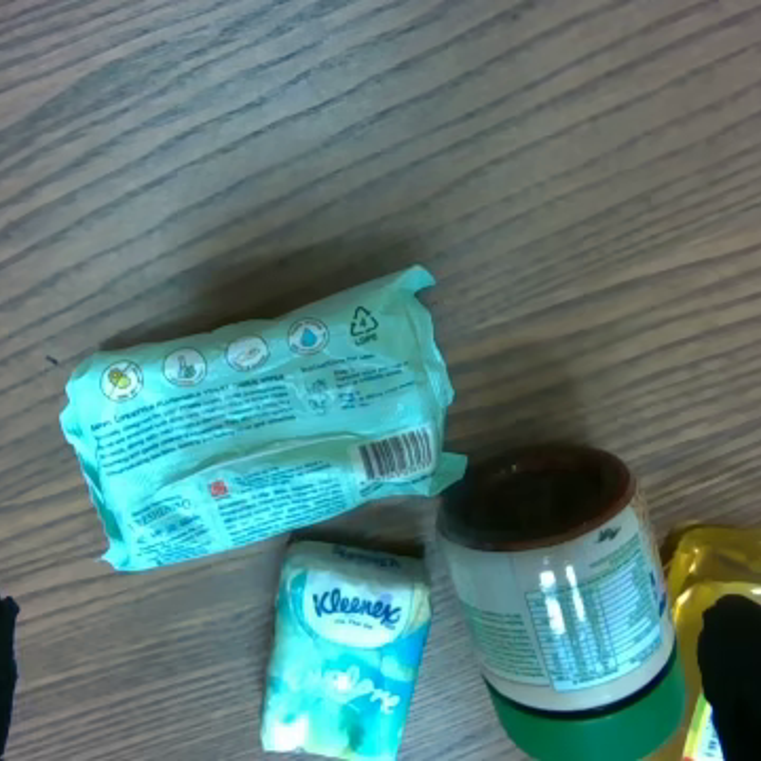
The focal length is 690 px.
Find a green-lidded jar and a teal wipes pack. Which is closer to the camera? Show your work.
Green-lidded jar: at (542, 521), depth ≈ 20.4 cm
Teal wipes pack: at (354, 614), depth ≈ 23.1 cm
Depths: 20.4 < 23.1
Answer: green-lidded jar
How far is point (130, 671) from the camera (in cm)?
26.2
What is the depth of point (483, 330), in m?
0.240
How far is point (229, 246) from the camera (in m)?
0.225
